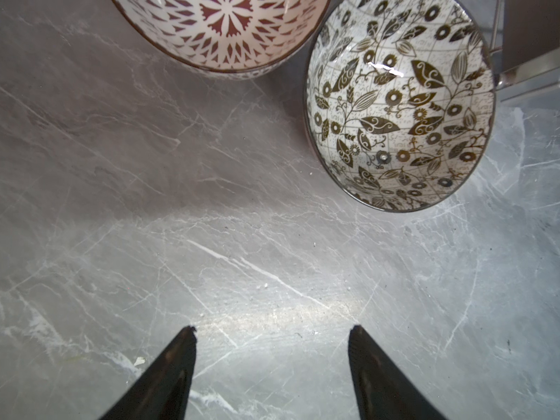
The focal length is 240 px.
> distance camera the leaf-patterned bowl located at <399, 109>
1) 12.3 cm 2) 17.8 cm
2
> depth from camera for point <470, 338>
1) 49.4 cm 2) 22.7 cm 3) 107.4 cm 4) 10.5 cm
2
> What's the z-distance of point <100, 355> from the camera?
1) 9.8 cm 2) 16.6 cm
2
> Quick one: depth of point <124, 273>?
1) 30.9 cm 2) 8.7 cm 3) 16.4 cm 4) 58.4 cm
3
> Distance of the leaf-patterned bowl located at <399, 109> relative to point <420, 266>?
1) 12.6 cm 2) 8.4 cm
1
